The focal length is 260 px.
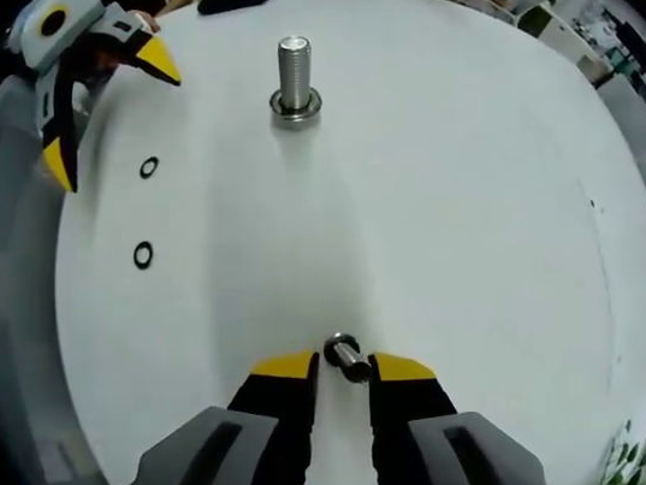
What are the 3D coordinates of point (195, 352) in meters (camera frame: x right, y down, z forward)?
(-0.077, 0.065, 0.130)

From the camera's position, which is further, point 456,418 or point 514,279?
point 514,279

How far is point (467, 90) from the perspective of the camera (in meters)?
0.200

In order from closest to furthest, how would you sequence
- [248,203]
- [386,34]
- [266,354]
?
1. [266,354]
2. [248,203]
3. [386,34]

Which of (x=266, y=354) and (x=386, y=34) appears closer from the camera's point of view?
(x=266, y=354)

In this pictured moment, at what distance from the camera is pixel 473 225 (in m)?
0.158

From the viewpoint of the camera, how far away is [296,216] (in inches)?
6.07

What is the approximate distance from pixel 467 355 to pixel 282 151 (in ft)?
0.608

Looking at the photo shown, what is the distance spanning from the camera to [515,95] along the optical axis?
0.693 ft

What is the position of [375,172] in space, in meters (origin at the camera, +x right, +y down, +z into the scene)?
(0.035, -0.047, 0.165)

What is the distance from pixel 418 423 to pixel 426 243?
11.9cm

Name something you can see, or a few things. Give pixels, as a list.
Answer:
- small bolt [345, 356]

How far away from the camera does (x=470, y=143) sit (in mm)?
179

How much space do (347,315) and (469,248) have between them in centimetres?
9.5

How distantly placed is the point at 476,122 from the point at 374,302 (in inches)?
7.53

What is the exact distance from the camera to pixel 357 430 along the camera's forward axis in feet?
0.397

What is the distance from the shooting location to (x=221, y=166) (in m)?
0.161

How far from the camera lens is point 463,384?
12.9 centimetres
